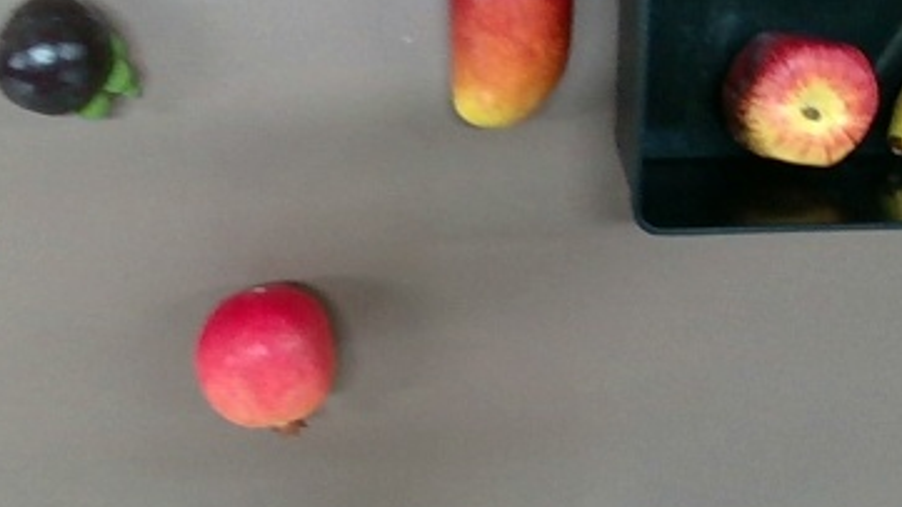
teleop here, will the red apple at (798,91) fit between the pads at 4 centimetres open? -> Nope
